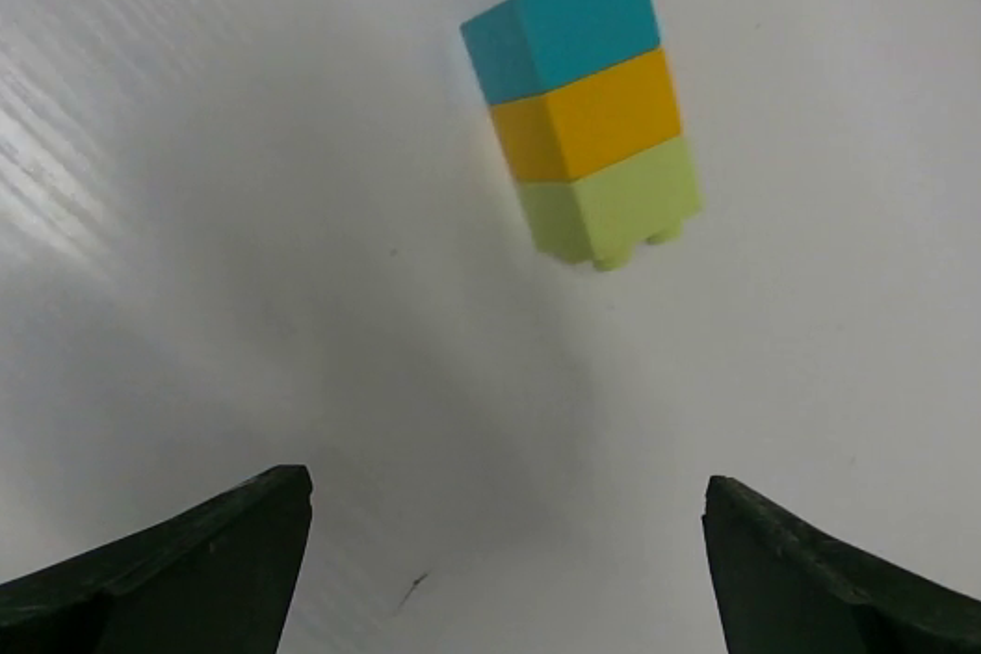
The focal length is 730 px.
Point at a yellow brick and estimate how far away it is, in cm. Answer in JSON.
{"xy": [565, 132], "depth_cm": 15.8}
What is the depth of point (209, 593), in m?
0.11
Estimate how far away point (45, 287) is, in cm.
15.1
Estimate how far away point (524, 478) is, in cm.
21.4
